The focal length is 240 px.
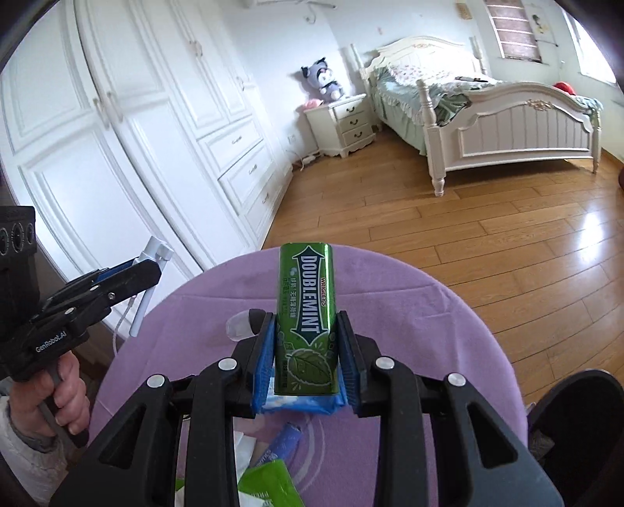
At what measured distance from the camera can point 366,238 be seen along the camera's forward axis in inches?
49.01

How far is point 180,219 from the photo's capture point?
0.847m

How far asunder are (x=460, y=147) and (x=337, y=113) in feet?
4.823

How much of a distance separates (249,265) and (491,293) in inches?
34.33

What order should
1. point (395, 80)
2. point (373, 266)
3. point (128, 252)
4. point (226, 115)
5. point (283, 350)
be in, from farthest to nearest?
point (395, 80) → point (226, 115) → point (128, 252) → point (373, 266) → point (283, 350)

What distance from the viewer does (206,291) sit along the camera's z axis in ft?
1.173

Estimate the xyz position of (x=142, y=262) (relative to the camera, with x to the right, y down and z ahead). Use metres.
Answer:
(-0.110, 0.001, 0.134)

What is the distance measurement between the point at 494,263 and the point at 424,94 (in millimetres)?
909

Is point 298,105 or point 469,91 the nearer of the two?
point 469,91

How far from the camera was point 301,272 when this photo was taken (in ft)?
0.392

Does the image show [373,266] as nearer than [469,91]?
Yes

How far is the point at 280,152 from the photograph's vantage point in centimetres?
213.0

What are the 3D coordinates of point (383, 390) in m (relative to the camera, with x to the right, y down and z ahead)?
(0.025, 0.043, 0.067)

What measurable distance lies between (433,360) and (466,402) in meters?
0.136

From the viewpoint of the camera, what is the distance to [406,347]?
18.8 centimetres

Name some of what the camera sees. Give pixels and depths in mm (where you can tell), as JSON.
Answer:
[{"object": "purple wrapper", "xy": [283, 441], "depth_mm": 158}, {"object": "green Doublemint gum tin", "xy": [305, 308], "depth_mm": 111}, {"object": "clear-and-dark round case", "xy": [244, 326]}, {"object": "green wrapper", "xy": [269, 486]}, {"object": "pump", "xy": [154, 257], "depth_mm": 150}, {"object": "blue wipes packet", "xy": [300, 406], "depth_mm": 163}]

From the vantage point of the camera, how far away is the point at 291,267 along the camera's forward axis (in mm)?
121

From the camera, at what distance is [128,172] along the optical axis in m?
0.625
